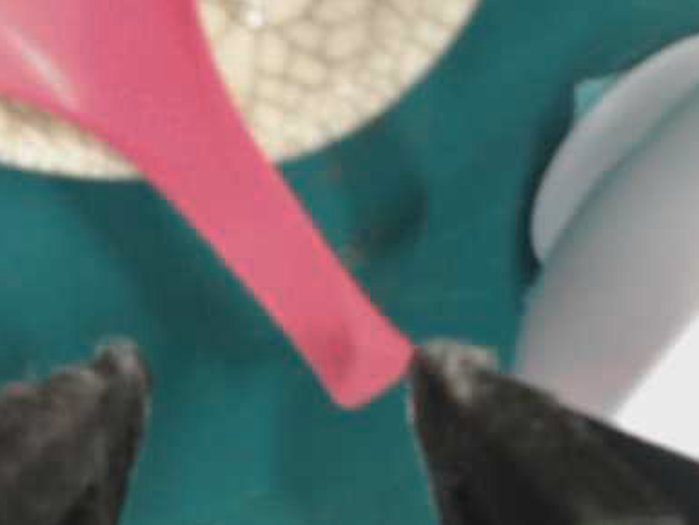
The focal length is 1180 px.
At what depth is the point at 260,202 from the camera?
172 mm

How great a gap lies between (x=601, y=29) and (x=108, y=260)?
10.2cm

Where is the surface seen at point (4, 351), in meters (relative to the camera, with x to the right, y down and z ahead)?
(-0.061, 0.016, 0.208)

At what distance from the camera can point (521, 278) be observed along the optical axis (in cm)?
27.1

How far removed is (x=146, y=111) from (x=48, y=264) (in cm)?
5.6

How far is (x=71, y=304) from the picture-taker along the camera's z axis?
0.683 feet

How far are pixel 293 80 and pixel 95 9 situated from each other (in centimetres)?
3.4

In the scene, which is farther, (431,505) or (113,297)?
(431,505)

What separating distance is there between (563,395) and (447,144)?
0.062 meters

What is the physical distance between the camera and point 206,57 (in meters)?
0.153

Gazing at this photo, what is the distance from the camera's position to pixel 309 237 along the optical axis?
181mm

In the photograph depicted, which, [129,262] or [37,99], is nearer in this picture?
[37,99]

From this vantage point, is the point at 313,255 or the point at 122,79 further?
the point at 313,255

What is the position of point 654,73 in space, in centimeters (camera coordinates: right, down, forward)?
(6.0, -3.7, 23.6)

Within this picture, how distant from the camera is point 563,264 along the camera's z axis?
7.89 inches

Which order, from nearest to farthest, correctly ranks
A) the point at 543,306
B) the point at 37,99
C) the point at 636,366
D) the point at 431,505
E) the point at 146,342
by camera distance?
the point at 37,99 < the point at 636,366 < the point at 543,306 < the point at 146,342 < the point at 431,505

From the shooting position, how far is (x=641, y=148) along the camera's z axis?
7.92 inches

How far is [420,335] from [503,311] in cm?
2.3

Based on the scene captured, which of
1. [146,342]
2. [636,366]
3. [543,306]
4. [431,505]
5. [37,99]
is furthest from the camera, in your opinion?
[431,505]

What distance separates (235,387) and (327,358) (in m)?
0.048

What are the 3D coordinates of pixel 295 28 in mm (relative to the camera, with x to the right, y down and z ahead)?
(-8, -33, 169)

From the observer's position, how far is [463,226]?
0.247 metres

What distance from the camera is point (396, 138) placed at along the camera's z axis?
220mm
